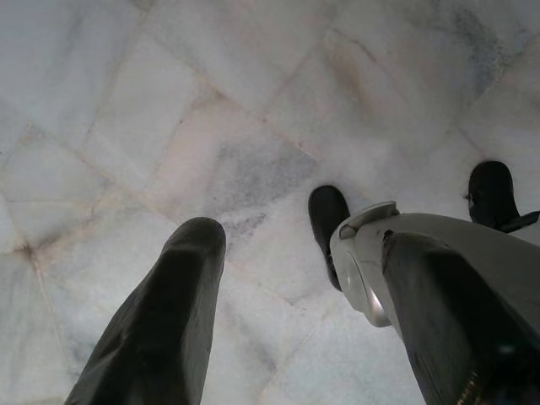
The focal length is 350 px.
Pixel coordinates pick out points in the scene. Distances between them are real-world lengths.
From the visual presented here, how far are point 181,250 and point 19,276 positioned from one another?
0.796 meters

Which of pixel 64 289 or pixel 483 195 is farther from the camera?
pixel 64 289

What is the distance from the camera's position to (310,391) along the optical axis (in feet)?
2.197

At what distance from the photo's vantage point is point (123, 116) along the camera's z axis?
63.4cm

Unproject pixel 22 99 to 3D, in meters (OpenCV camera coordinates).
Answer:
(-0.491, -0.197, 0.643)

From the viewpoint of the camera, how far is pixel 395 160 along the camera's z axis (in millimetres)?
619

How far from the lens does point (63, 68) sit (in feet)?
2.073

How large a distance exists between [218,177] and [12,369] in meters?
0.591

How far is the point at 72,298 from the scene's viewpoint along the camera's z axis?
2.225ft

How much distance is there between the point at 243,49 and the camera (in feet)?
2.005

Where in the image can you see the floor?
(168, 126)

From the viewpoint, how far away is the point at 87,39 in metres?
0.624

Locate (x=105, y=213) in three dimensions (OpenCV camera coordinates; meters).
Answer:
(-0.335, 0.020, 0.655)

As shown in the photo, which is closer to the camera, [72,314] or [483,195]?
[483,195]

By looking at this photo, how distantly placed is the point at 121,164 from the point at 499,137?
2.267ft

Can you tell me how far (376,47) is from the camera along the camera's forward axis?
603 mm

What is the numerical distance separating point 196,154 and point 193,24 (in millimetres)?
232
